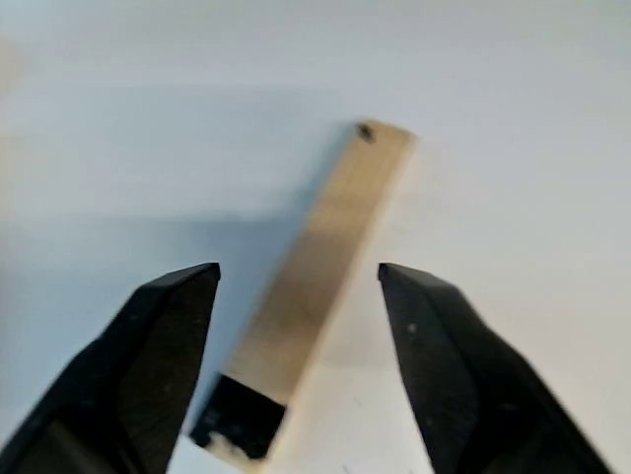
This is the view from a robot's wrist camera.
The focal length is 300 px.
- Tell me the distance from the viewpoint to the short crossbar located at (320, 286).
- about 112 millimeters
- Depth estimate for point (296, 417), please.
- about 100 millimeters
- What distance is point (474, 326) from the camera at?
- about 62 millimeters
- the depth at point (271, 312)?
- about 109 millimeters
